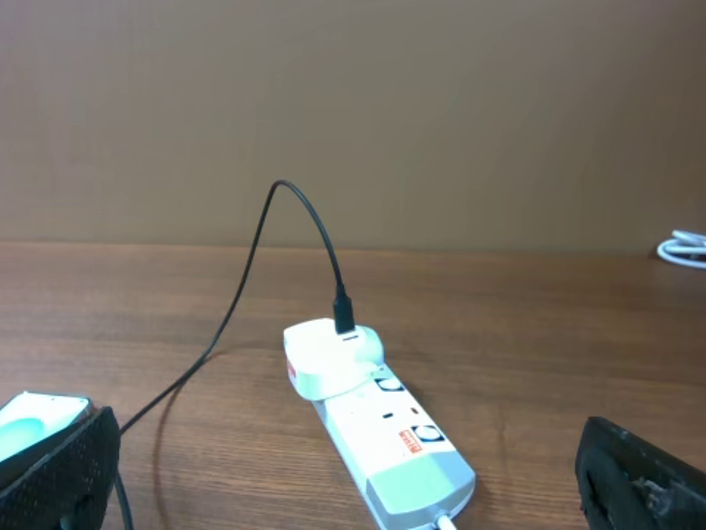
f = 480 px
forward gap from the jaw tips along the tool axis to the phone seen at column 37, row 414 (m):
0.205
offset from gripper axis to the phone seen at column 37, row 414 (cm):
23.7 left and 18.2 down
